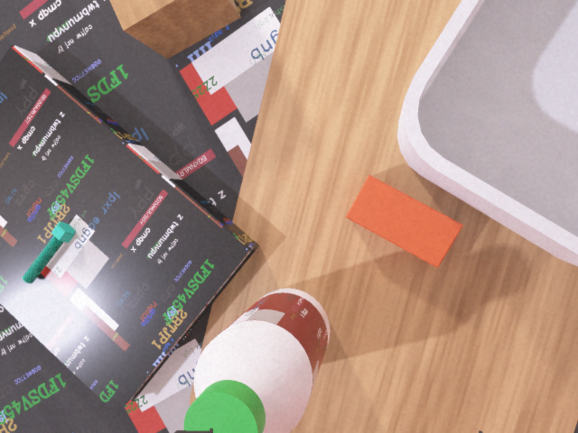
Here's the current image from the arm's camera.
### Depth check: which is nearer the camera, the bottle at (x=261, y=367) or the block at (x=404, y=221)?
the bottle

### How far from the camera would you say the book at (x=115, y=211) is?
32.2 cm

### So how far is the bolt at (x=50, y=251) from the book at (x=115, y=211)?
5.1 cm

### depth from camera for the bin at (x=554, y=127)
28.8 cm

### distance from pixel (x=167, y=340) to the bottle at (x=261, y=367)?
13.0 cm

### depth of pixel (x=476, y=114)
29.6 cm

